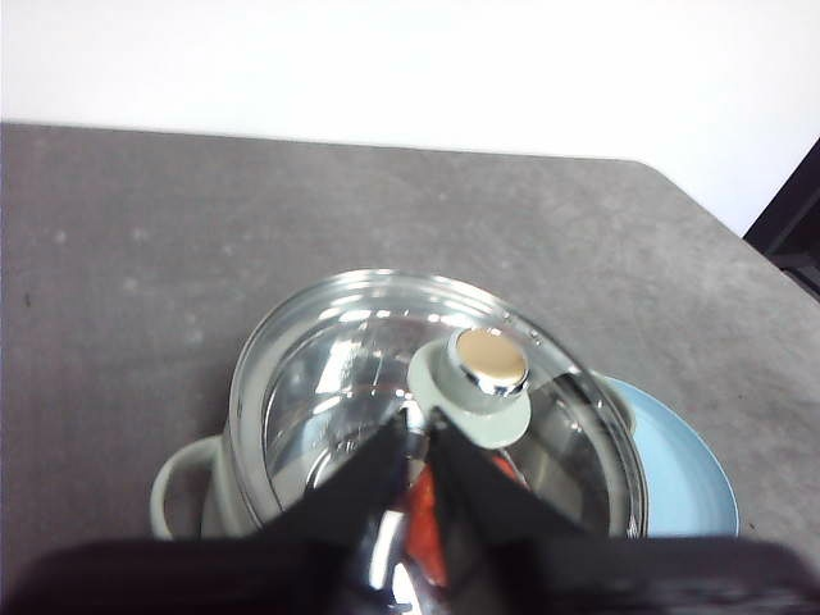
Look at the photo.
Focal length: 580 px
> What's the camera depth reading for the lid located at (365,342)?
15.8 inches
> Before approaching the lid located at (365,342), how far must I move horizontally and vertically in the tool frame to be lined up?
1.5 inches left, then 3.6 inches down
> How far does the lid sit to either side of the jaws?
1.5 inches left
